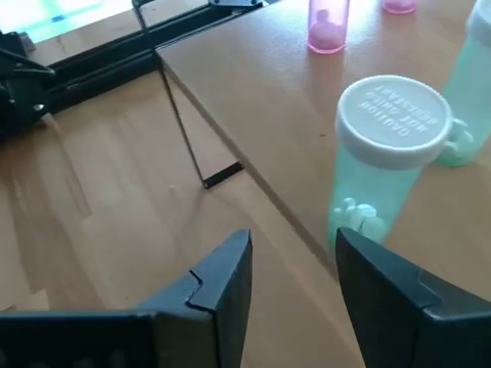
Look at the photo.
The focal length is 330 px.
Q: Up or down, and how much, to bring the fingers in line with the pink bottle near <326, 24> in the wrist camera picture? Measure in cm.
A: 7.5 cm up.
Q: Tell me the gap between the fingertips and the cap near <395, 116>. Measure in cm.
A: About 4.8 cm.
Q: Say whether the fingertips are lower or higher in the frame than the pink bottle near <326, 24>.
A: Lower.
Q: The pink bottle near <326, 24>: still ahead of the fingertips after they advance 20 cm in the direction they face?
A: No.
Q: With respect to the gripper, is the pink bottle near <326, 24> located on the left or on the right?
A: Right.
